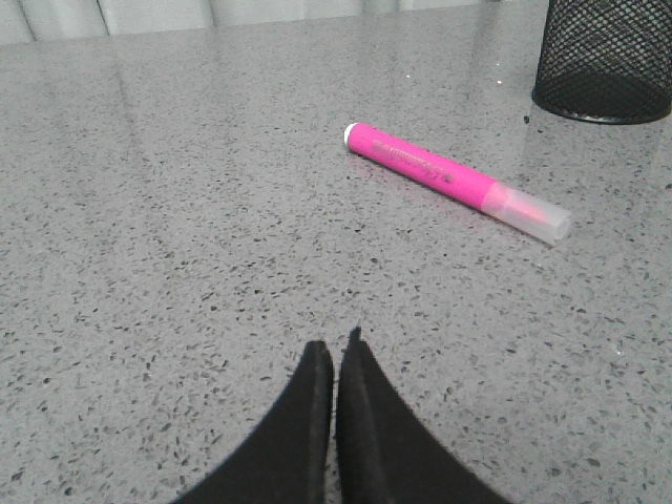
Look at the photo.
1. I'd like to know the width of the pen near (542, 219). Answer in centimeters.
1.5 centimeters
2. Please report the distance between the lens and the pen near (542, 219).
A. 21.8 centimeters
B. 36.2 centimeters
A. 21.8 centimeters
